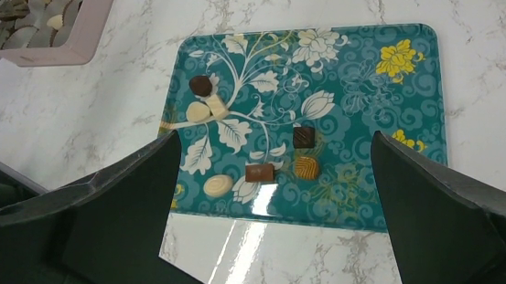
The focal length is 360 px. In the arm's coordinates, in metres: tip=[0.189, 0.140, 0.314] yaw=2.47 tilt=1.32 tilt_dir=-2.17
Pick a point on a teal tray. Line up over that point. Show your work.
Teal tray: pixel (349, 82)
Where the gripper would land: (346, 217)
Gap right in the image ≈ 0.019 m
Gap up in the image ≈ 0.170 m
Image right, in the arm's axes = (cos(yaw), sin(yaw)) = (cos(2.47), sin(2.47)) = (-0.783, 0.622)
Image up, in the arm's axes = (-sin(yaw), cos(yaw)) = (-0.622, -0.783)
Move = gap right * image right + gap up * image up = 0.019 * (-0.783, 0.622) + 0.170 * (-0.622, -0.783) = (-0.121, -0.121) m
Goal = tip + move = (0.189, 0.140) + (-0.121, -0.121) = (0.068, 0.019) m
Length of the move = sqrt((-0.121)^2 + (-0.121)^2) = 0.171 m
Lined up before the move (within 0.02 m)? 0.171 >= 0.02, so no
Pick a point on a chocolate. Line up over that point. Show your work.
Chocolate: pixel (256, 173)
Where the gripper would land: (346, 217)
Gap right in the image ≈ -0.103 m
Gap up in the image ≈ 0.055 m
Image right, in the arm's axes = (cos(yaw), sin(yaw)) = (cos(2.47), sin(2.47)) = (-0.783, 0.622)
Image up, in the arm's axes = (-sin(yaw), cos(yaw)) = (-0.622, -0.783)
Move = gap right * image right + gap up * image up = -0.103 * (-0.783, 0.622) + 0.055 * (-0.622, -0.783) = (0.046, -0.107) m
Goal = tip + move = (0.189, 0.140) + (0.046, -0.107) = (0.235, 0.033) m
Length of the move = sqrt(0.046^2 + (-0.107)^2) = 0.116 m
Lined up before the move (within 0.02 m)? 0.116 >= 0.02, so no
